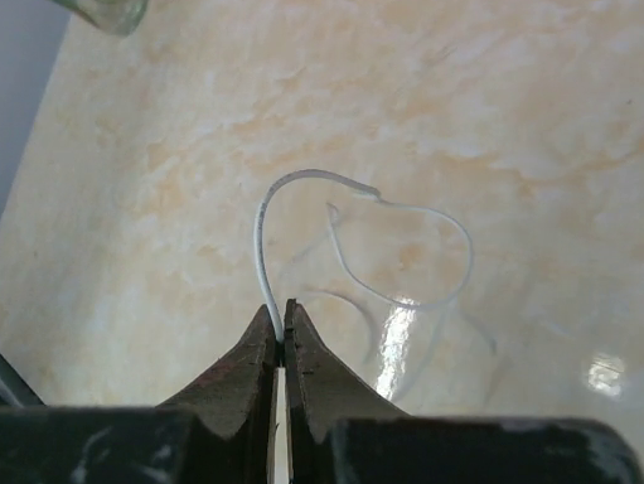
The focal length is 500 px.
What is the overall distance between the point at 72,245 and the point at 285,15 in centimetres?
29.8

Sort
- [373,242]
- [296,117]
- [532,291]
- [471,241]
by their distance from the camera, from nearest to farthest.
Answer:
[532,291] < [471,241] < [373,242] < [296,117]

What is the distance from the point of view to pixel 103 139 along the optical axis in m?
0.483

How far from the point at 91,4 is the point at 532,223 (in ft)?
1.493

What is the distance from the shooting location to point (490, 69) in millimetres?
242

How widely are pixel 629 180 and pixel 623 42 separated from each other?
0.061m

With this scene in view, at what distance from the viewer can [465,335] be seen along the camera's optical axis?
0.713ft

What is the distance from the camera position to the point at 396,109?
0.888ft

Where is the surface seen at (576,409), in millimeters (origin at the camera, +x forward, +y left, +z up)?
(185, -94, -62)

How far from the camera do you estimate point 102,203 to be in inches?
17.80

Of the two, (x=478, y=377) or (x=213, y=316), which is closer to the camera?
(x=478, y=377)

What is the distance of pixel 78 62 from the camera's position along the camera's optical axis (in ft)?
1.894

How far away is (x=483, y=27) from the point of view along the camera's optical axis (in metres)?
0.251

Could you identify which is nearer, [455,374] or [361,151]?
[455,374]

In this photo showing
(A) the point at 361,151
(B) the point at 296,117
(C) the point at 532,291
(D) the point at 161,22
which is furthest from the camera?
(D) the point at 161,22

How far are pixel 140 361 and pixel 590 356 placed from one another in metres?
0.292

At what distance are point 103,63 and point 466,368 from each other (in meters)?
0.502

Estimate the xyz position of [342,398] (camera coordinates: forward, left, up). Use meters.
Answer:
(0.080, -0.003, -0.025)

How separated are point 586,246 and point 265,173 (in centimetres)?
19.4

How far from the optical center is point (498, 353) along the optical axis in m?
0.207

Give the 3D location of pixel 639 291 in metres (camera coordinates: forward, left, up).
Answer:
(0.183, -0.115, -0.018)

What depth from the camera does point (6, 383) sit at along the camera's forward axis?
1.567 feet
